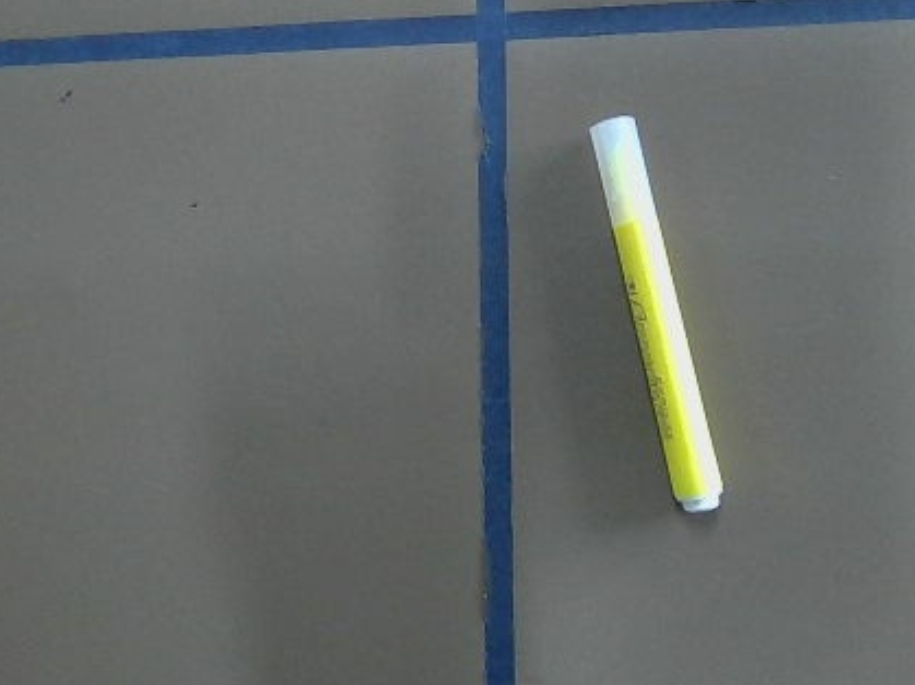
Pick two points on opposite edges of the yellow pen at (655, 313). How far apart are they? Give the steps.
Actual size ≈ 13.3 cm
Opposite edges: (609, 121), (703, 511)
Size in the image = √((703 − 609)² + (511 − 121)²) = 401 px
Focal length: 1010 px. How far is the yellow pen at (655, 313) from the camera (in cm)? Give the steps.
Depth = focal length × actual size / size in the image = 1010 × 13.3 / 401 = 33.5 cm
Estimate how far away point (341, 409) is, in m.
0.36
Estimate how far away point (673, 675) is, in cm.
33.7
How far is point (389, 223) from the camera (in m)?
0.36
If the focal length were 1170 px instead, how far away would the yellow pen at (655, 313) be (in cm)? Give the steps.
Depth = focal length × actual size / size in the image = 1170 × 13.3 / 401 = 38.8 cm
